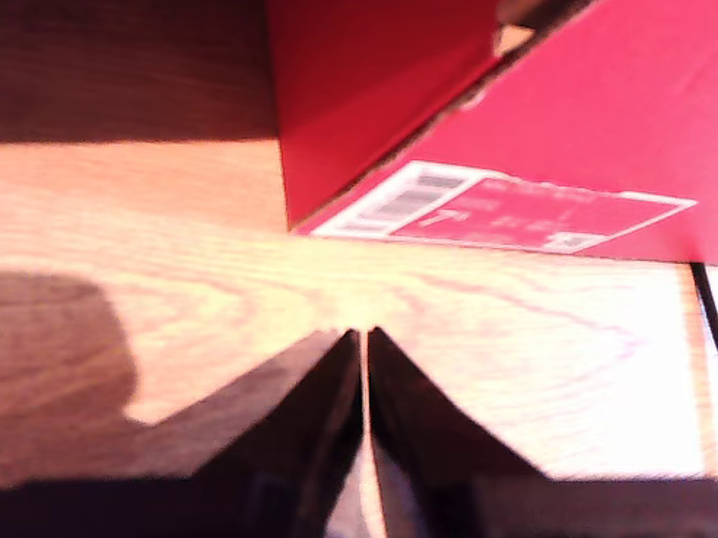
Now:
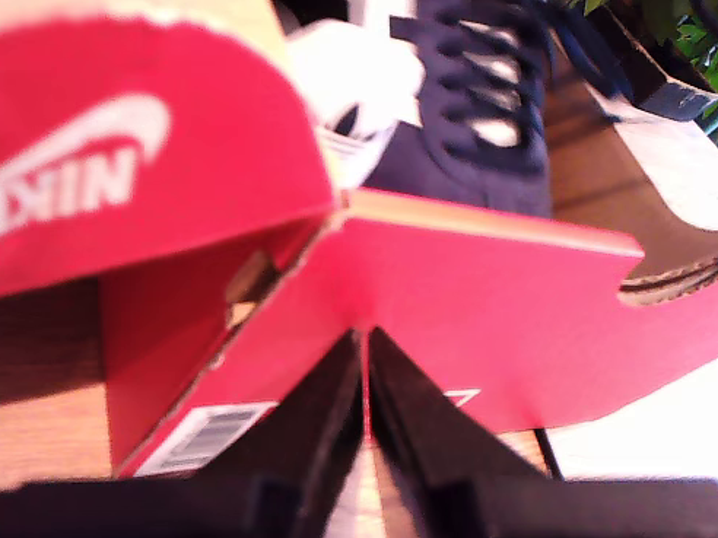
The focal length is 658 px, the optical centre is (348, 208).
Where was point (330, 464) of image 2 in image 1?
on the gripper
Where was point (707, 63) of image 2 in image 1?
out of view
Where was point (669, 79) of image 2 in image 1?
out of view
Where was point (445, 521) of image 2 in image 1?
on the gripper
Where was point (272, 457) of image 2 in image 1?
on the gripper
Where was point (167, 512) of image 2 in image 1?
on the gripper
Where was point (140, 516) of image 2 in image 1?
on the gripper
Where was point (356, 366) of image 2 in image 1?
on the gripper
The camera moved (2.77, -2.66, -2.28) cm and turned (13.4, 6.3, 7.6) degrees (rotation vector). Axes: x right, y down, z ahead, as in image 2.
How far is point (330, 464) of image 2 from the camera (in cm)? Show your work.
In image 1: it moves with the camera, so can't triangulate
Depth by eye ≈ 8.8 cm
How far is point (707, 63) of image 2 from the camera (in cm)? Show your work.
In image 1: out of view, so can't triangulate
Depth by eye ≈ 78.8 cm
